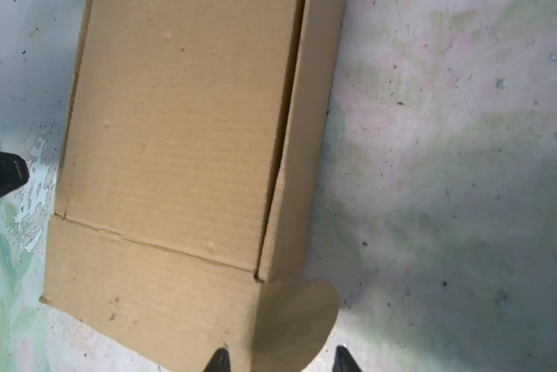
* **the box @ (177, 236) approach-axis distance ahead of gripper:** 4 cm
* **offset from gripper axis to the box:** left 4 cm / up 2 cm
